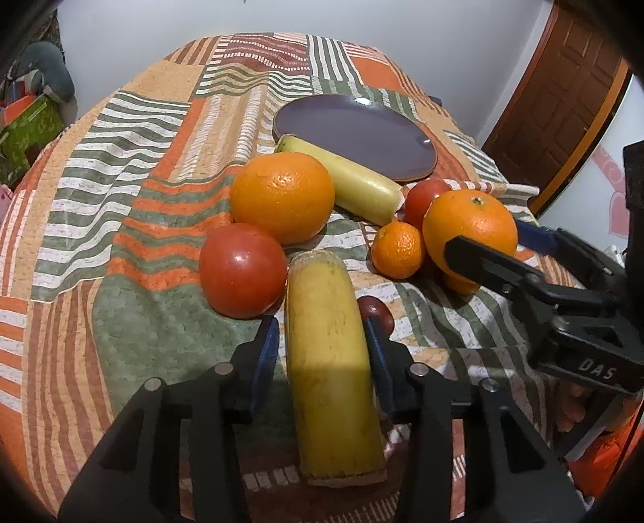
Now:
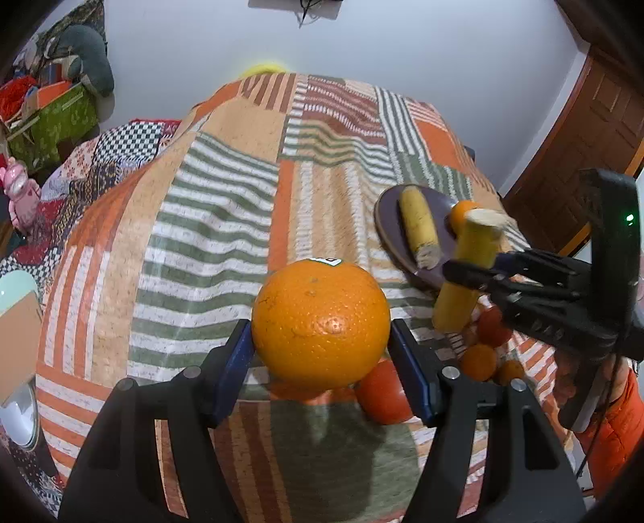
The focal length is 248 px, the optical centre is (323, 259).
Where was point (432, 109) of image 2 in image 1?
[375, 50]
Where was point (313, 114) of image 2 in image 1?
[230, 59]
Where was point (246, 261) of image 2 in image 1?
[133, 172]
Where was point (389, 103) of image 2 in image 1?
[322, 45]
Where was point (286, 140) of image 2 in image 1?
[201, 83]
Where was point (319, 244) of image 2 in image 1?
[208, 150]
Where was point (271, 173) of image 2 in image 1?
[180, 110]
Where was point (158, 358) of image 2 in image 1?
[55, 268]
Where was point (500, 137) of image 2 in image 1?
[468, 86]
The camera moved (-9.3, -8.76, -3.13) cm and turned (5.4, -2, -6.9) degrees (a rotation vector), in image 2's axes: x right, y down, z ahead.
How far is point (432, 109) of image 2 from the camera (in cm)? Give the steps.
Match in image 1: (375, 50)
Lens distortion: too large to triangulate
Depth by eye ~ 61.1 cm
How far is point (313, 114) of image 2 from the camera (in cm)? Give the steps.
Match in image 1: (230, 59)
Lens distortion: too large to triangulate
Depth by eye ~ 37.6 cm
